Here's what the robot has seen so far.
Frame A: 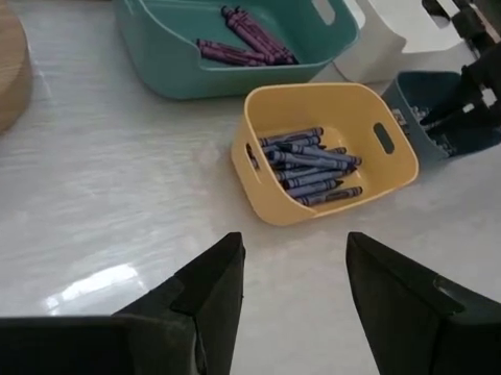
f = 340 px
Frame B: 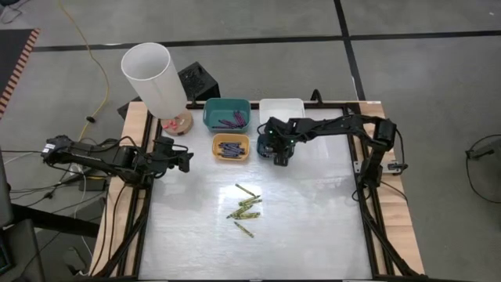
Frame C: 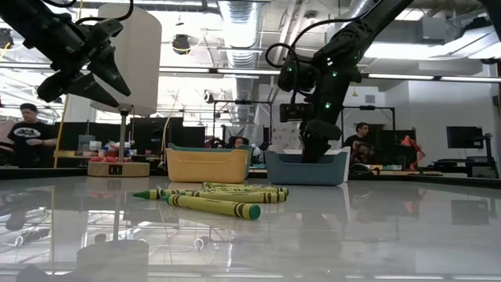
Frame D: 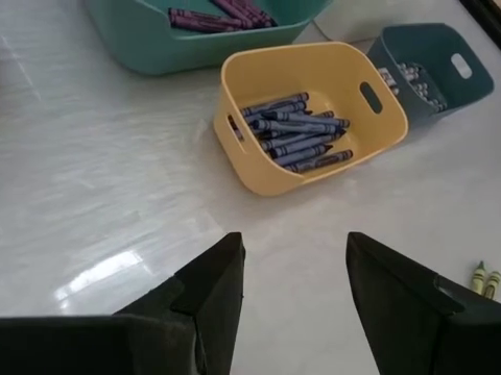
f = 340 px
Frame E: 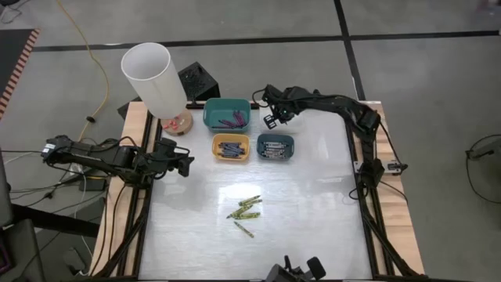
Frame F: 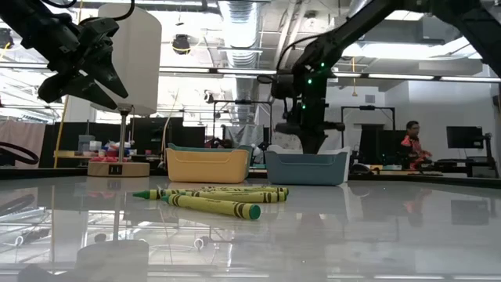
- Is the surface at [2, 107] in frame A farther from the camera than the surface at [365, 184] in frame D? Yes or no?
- No
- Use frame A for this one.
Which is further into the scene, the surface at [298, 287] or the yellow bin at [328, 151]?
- The yellow bin at [328, 151]
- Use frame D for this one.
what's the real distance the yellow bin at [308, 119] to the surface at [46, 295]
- 23.8 cm
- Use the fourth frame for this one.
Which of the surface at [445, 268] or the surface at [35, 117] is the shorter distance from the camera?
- The surface at [35, 117]
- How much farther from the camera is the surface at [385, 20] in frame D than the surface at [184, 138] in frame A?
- 10.7 cm
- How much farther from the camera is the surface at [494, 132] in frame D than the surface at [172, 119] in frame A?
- 17.6 cm
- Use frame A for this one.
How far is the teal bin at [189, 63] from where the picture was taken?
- 24.9 cm
